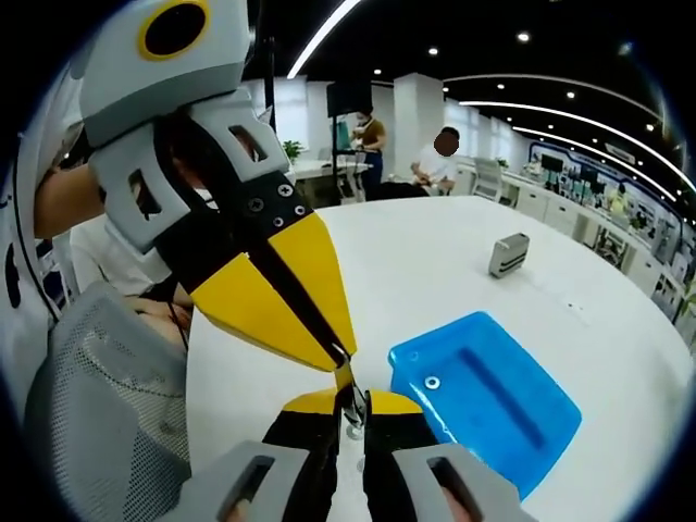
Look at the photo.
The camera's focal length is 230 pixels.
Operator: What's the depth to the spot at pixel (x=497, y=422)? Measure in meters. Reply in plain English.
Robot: Maybe 0.15 m.
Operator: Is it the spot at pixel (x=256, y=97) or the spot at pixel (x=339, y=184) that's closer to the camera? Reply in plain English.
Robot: The spot at pixel (x=339, y=184), it seems.
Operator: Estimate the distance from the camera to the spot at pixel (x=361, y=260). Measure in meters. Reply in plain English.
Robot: Its depth is about 0.43 m.
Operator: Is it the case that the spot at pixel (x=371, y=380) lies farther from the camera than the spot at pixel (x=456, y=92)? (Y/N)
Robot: N.
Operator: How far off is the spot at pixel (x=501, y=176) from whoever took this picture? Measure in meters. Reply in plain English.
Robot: About 2.09 m from the camera.
